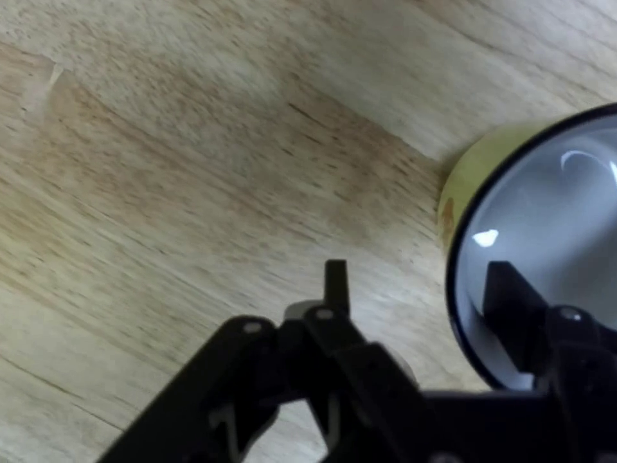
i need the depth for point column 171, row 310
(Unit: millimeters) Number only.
240
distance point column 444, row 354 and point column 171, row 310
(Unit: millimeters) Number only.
138
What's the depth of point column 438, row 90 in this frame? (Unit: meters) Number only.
0.206
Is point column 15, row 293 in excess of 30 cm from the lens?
No
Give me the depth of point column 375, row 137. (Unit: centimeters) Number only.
21.3
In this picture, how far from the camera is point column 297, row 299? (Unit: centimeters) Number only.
23.2
